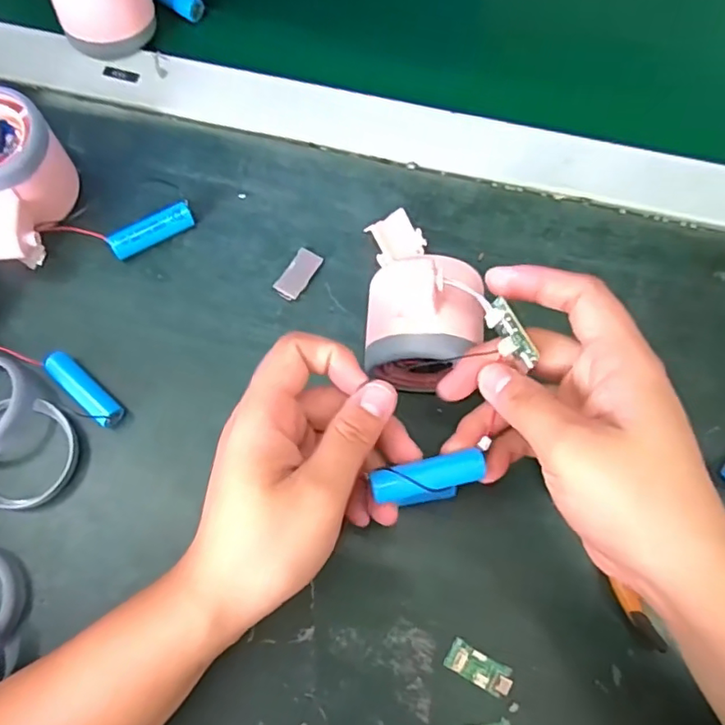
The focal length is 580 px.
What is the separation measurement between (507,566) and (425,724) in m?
0.086

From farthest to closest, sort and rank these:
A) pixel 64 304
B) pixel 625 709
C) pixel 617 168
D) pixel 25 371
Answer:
pixel 617 168 > pixel 64 304 > pixel 25 371 > pixel 625 709

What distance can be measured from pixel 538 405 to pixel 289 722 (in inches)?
7.47

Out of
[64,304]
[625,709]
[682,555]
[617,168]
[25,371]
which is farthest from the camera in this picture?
[617,168]

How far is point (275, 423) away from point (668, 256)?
0.264 meters

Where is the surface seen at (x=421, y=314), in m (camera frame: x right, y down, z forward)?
(0.026, -0.021, 0.270)

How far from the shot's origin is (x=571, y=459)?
207mm

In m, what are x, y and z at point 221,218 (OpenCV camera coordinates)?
(-0.086, -0.084, 0.353)

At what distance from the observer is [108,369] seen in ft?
1.049

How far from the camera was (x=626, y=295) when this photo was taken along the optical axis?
351 millimetres

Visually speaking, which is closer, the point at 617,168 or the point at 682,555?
the point at 682,555

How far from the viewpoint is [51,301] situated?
12.81 inches

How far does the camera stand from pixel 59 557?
0.924ft

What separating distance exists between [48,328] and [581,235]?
0.312m

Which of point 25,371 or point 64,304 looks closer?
point 25,371

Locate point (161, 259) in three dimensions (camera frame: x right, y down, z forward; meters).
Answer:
(-0.119, -0.059, 0.340)

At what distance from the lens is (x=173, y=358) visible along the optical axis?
0.323 meters

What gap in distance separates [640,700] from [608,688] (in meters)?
0.017

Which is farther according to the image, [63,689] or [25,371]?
[25,371]

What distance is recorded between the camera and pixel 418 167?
36.8 centimetres

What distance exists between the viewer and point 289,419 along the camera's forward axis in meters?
0.230

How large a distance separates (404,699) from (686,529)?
0.507ft

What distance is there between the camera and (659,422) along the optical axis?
20.6 centimetres
